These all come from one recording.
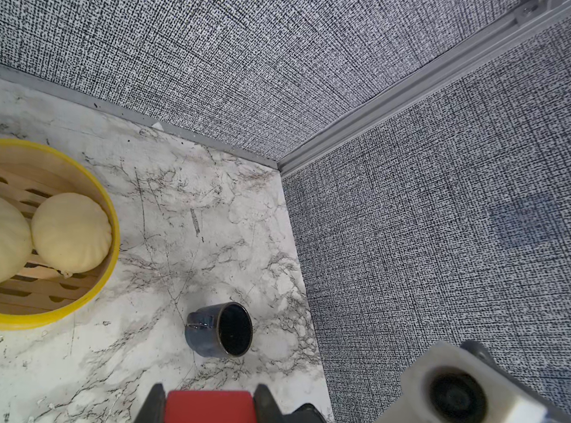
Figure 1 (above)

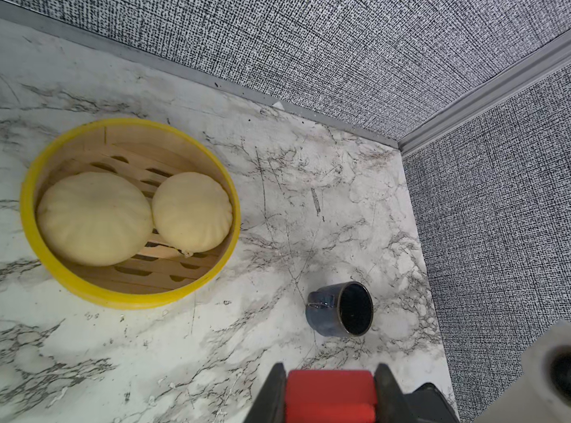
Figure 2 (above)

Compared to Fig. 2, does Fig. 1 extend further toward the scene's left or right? Right
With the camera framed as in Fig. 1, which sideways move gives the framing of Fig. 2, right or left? Left
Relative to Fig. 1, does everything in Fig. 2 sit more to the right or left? Right
